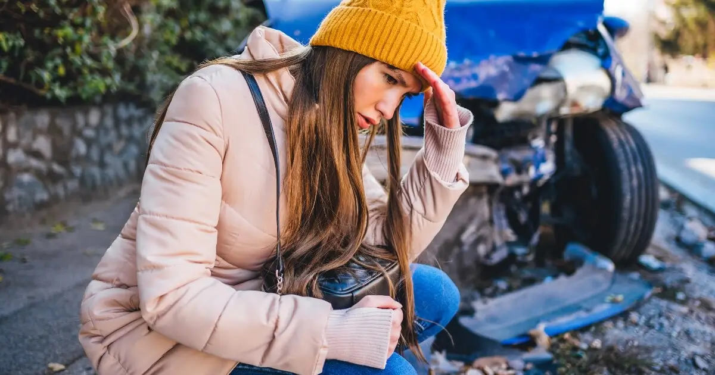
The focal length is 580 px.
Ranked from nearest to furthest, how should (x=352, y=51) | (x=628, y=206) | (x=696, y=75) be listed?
1. (x=352, y=51)
2. (x=628, y=206)
3. (x=696, y=75)

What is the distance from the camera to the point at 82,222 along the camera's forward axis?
13.6 feet

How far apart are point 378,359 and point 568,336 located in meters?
1.73

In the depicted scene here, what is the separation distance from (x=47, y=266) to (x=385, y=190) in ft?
7.05

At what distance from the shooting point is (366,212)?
1.78 meters

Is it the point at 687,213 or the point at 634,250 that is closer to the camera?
the point at 634,250

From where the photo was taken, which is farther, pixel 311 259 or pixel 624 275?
pixel 624 275

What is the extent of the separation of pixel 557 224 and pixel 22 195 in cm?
359

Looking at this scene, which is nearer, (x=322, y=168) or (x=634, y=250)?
(x=322, y=168)

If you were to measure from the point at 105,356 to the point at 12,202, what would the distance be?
2.90 m

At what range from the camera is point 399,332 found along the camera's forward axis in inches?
58.3

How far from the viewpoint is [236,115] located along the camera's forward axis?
1.49m

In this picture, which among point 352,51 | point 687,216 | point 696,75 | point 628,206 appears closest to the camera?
point 352,51

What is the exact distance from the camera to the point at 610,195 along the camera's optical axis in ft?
11.7

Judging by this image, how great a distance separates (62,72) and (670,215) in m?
4.97

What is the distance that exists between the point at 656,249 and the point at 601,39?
159 centimetres

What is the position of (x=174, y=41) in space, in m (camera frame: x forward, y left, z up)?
(5.39, 1.69, 1.35)

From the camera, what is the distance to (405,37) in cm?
162

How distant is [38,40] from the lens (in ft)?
12.7

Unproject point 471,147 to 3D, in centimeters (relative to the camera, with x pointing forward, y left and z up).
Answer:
(324, -63, 22)

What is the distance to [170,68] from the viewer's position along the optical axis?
569 centimetres

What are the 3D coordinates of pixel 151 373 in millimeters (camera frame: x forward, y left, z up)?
(1407, 497, -448)

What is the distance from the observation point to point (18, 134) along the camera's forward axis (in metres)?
3.88
